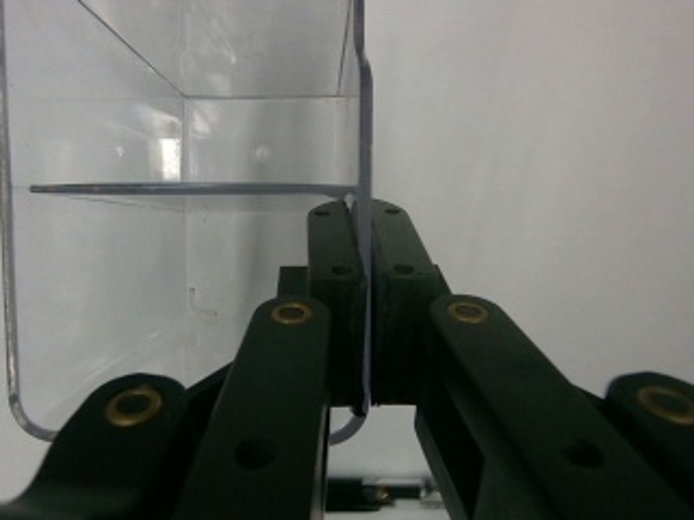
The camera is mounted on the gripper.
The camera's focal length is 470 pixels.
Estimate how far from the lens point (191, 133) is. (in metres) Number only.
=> 0.21
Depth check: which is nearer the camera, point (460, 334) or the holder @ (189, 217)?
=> point (460, 334)
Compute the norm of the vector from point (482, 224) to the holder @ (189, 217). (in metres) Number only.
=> 0.13
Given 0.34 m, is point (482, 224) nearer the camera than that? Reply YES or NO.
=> YES.
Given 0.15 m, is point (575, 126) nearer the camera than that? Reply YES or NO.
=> NO.
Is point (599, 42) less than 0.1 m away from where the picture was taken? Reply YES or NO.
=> NO.
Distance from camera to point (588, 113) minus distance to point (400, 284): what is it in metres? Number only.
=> 0.13
